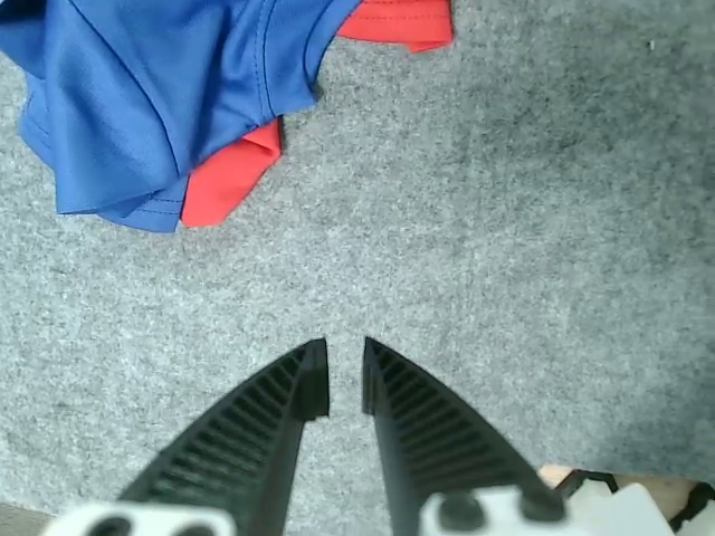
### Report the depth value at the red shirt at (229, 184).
roughly 24.0 centimetres

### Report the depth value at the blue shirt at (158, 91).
roughly 20.0 centimetres

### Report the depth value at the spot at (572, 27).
roughly 21.1 centimetres

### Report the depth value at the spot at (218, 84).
roughly 21.9 centimetres

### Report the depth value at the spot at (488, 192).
roughly 23.0 centimetres

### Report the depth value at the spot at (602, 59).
roughly 21.1 centimetres

